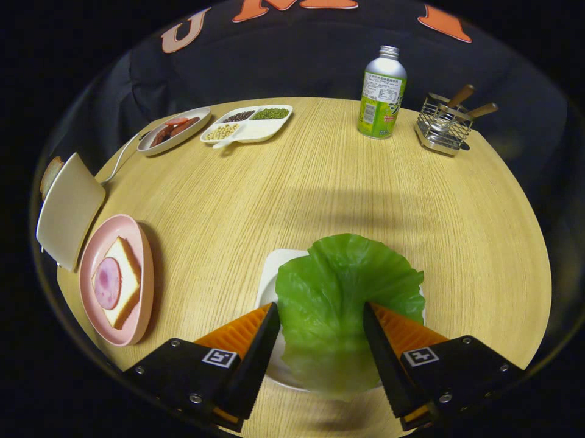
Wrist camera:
Find a white tray and give the pixel.
(x=273, y=266)
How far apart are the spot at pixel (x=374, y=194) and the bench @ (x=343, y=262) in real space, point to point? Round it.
I can't find the bench in this picture.
From this vantage point, how far off is the large green leaf @ (x=341, y=286)? Round it.
0.14 meters.
How far back from the lens is the green drink bottle @ (x=382, y=94)? Round it.
0.20 meters.
